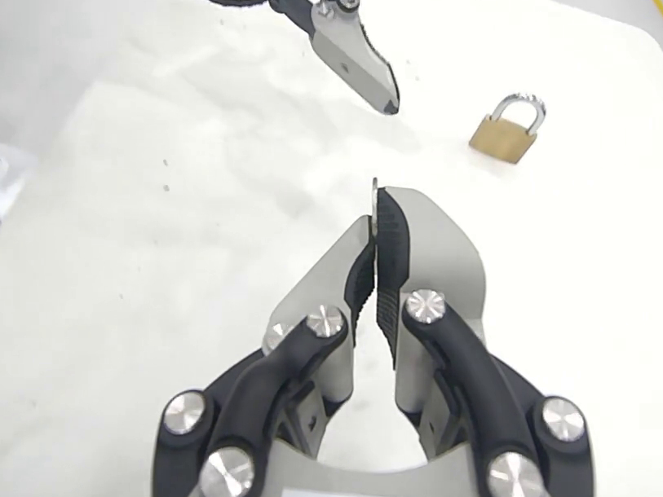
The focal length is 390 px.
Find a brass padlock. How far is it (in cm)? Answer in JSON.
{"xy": [502, 139], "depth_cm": 31.2}
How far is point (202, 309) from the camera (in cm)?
21.5
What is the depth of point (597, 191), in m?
0.329
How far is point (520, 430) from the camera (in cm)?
6.4
